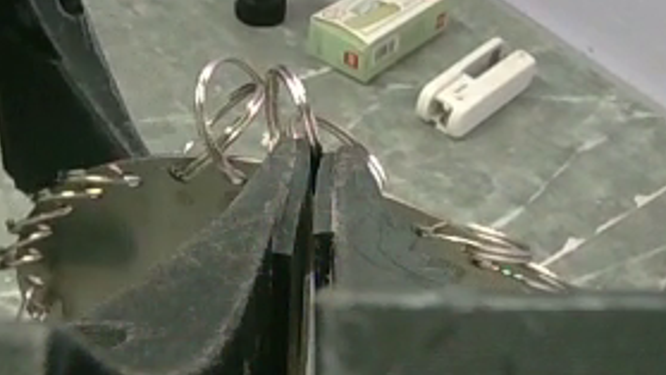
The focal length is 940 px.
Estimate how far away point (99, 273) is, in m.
0.181
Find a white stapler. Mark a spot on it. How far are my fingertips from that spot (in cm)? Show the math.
Where the fingertips would meet: pixel (337, 154), depth ≈ 14.9 cm
White stapler: pixel (464, 96), depth ≈ 65.0 cm
Forward = object depth − fingertip depth = 65.0 − 14.9 = 50.1 cm
Right of the fingertips ≈ 7.7 cm
Down from the fingertips ≈ 1.7 cm
Straight-line distance = √(forward² + right² + down²) = √(50.1² + 7.7² + 1.7²) = 50.7 cm
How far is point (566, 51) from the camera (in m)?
0.765
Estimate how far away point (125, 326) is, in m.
0.076
